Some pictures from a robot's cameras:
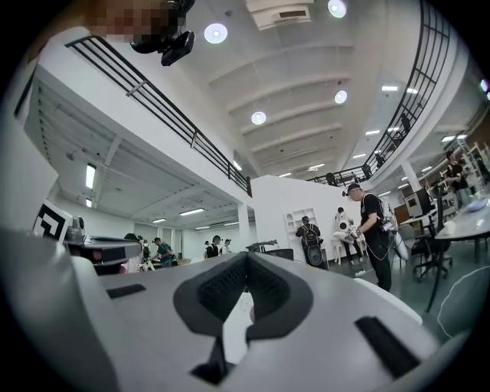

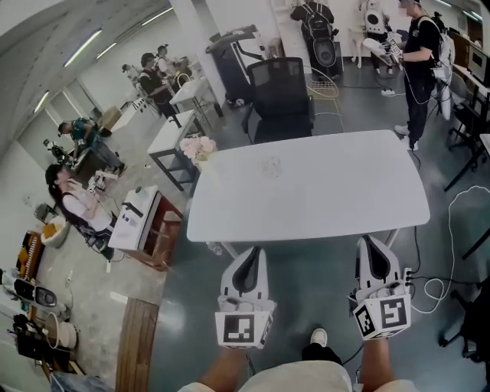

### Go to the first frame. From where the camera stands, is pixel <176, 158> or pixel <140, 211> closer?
Pixel <176, 158>.

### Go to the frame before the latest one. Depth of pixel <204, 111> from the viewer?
Its depth is about 3.25 m.

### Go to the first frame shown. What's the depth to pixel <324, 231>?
Roughly 3.35 m.

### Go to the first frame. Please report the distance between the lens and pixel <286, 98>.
Close to 4.21 m.

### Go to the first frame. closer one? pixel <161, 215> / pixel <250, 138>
That's pixel <161, 215>.

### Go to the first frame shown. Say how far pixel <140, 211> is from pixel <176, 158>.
Looks like 4.54 m.

